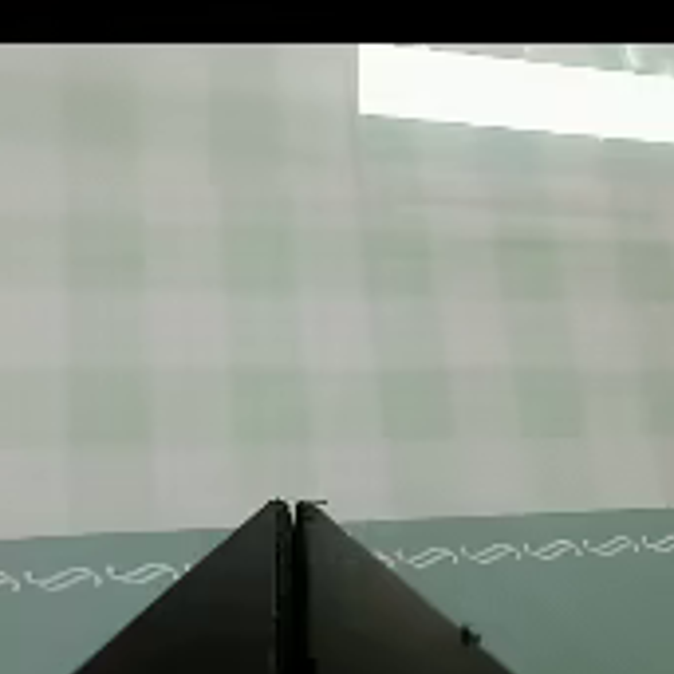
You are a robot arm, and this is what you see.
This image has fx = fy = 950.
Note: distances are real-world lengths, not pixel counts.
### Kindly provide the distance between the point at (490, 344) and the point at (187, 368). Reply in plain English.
6.5 inches

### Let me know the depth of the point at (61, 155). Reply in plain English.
Estimated at 18.6 inches.

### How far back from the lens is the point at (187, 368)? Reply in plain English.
I'd say 17.8 inches.

